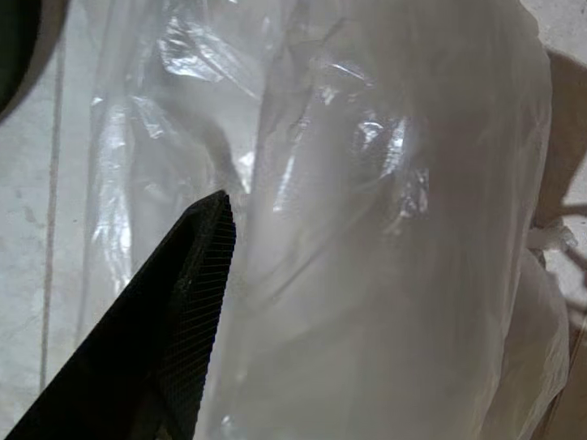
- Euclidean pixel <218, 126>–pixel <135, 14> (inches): 2.7
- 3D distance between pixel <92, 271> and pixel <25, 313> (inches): 2.1
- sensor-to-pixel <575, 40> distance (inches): 9.1
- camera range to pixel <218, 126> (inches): 10.9
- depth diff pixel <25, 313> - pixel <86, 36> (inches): 2.0
